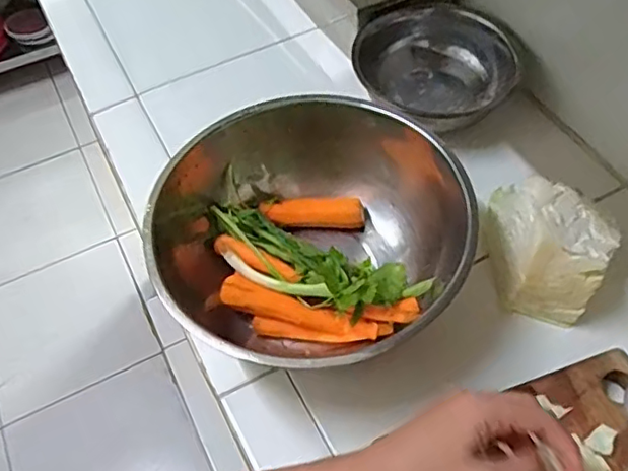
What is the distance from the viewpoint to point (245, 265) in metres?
0.550

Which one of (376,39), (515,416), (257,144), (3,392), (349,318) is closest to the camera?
(515,416)

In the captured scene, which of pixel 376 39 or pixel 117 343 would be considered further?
pixel 117 343

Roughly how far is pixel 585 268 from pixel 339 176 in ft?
0.790

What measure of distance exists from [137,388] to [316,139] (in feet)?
3.840

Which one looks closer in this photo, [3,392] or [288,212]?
[288,212]

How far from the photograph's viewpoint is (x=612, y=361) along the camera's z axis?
490 mm

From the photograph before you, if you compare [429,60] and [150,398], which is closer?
[429,60]

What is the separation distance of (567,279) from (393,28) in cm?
36.2

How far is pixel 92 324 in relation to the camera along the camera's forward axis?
1.618 m

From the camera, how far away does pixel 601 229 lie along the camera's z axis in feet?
1.687

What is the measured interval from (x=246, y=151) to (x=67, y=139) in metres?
1.640

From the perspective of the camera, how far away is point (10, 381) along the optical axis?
1.548 metres

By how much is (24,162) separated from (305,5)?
4.361 feet

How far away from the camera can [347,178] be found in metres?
0.601

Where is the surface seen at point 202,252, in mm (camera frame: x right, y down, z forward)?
(-107, 16, 584)

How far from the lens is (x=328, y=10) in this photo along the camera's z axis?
107.1 centimetres

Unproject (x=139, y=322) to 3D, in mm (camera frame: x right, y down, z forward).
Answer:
(-457, 227, 1601)

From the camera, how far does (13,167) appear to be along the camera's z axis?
6.559 feet

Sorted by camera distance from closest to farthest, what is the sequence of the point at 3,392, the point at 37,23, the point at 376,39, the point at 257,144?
the point at 257,144, the point at 376,39, the point at 3,392, the point at 37,23

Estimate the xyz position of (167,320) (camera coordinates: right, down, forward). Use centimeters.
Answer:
(-38.0, 22.1, 158.9)

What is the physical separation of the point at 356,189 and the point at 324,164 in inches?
1.64

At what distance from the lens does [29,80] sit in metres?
2.162
